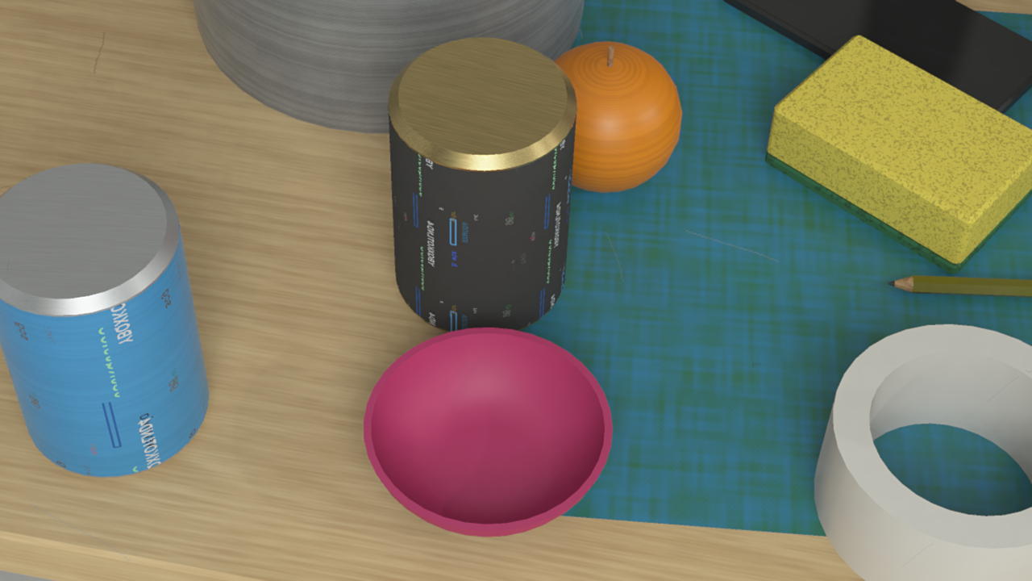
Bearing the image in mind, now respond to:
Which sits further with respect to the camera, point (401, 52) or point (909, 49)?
point (909, 49)

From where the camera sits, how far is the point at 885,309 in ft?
2.56

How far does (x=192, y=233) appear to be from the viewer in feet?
2.62

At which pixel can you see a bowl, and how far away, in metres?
(488, 431), 0.728 metres

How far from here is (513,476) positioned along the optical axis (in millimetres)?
714

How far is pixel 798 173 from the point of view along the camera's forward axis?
2.697 ft

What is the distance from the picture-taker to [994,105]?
0.85 metres

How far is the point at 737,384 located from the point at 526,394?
0.09 meters

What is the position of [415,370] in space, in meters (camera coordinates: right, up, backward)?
(-0.040, -0.032, -0.724)

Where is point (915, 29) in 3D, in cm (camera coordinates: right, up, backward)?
(19.6, 12.8, -88.3)

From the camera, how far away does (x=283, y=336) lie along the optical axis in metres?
0.76

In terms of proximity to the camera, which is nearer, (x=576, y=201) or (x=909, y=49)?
(x=576, y=201)

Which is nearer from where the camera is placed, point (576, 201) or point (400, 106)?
point (400, 106)

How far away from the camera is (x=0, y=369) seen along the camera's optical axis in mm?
747

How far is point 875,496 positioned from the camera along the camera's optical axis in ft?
2.16

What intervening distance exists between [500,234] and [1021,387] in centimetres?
21.3

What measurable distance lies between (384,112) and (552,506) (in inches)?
8.88

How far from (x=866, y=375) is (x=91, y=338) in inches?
11.52
